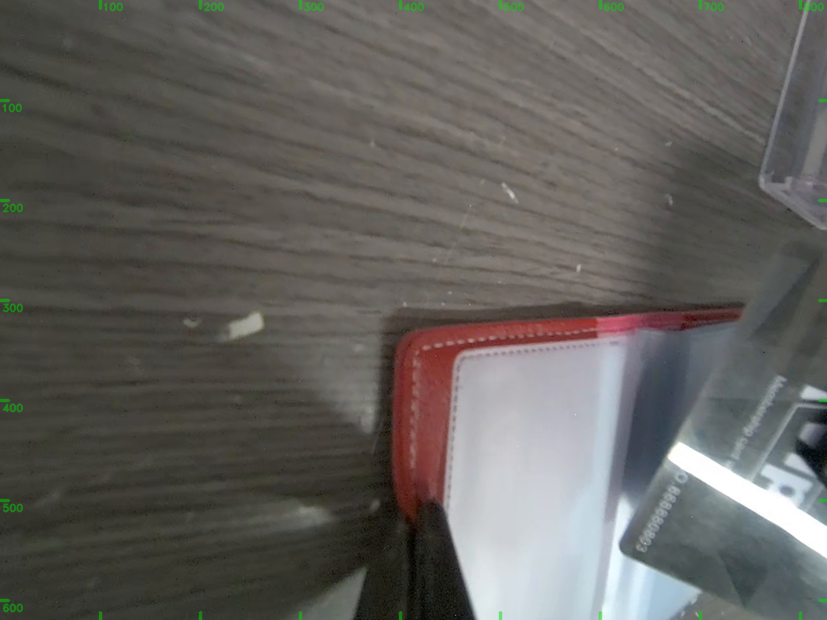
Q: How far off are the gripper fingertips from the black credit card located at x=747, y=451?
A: Roughly 8.4 centimetres.
